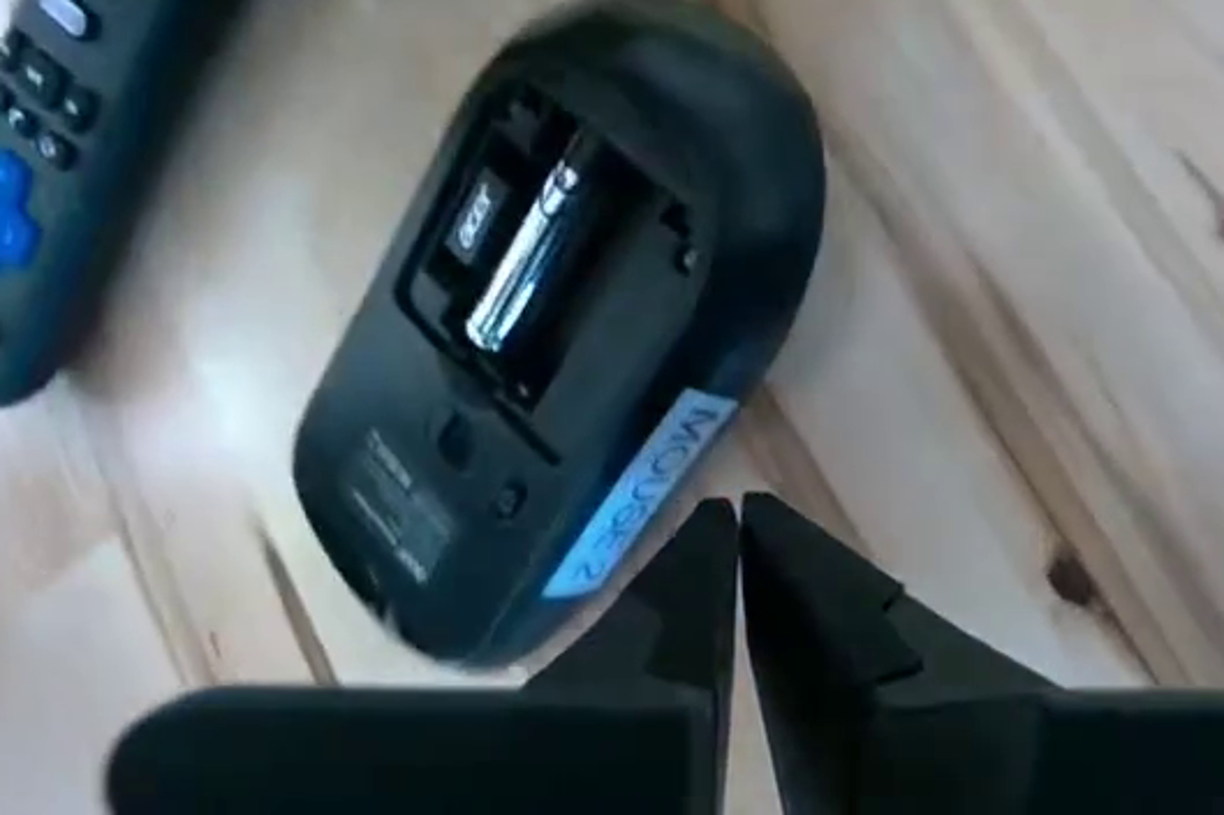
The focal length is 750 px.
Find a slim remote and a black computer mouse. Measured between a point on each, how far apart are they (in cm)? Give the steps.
Slim remote: at (107, 42), depth ≈ 14.6 cm
Black computer mouse: at (570, 325), depth ≈ 10.4 cm
Difference across the image ≈ 11.4 cm
Depth difference = 14.6 − 10.4 = 4.2 cm
Total distance = √(difference across the image² + depth difference²) = √(11.4² + 4.2²) = 12.1 cm
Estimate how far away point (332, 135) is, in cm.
15.1
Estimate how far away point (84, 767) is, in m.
0.183
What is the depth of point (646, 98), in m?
0.096
